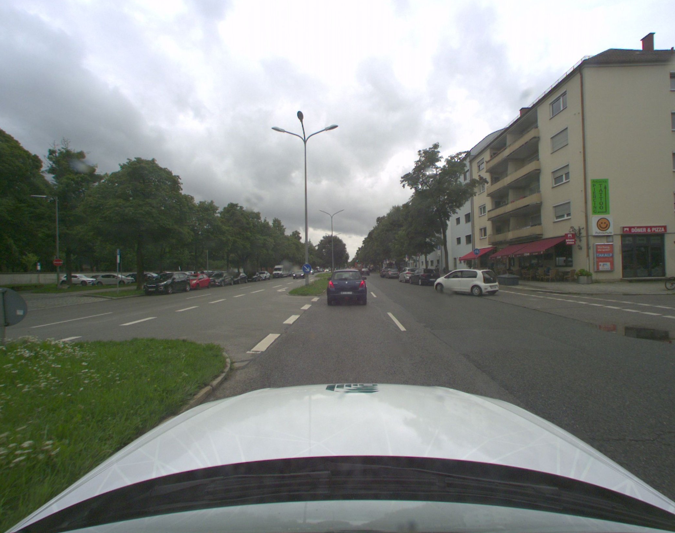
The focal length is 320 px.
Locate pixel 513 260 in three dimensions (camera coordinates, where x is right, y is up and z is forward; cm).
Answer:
(1750, 59, 3076)

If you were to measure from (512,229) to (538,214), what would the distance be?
105 inches

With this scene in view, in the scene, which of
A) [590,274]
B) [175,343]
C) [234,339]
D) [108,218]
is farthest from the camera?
[108,218]

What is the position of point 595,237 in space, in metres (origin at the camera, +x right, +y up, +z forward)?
(17.41, 1.92, 20.66)

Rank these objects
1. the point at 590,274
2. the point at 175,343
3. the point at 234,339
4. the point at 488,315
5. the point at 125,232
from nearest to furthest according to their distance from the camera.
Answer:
1. the point at 175,343
2. the point at 234,339
3. the point at 488,315
4. the point at 590,274
5. the point at 125,232

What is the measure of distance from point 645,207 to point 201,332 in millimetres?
27837

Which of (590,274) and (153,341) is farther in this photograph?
(590,274)

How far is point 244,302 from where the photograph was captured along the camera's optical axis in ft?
47.7

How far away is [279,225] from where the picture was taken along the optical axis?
238 feet

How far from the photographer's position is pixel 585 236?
2129cm

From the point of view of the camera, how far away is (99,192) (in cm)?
2461

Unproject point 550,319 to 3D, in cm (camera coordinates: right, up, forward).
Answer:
(632, -154, 914)

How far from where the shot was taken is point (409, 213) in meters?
33.6

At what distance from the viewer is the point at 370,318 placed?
372 inches

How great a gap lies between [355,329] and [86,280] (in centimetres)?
5333

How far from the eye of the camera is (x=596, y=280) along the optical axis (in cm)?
2063

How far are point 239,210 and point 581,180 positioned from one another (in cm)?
3870

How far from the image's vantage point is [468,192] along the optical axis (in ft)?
80.8

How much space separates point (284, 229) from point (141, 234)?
47390 mm

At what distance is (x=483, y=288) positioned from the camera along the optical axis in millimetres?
16261

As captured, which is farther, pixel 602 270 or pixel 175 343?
pixel 602 270

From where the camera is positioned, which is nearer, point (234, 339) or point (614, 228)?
point (234, 339)

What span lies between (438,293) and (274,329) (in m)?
12.4
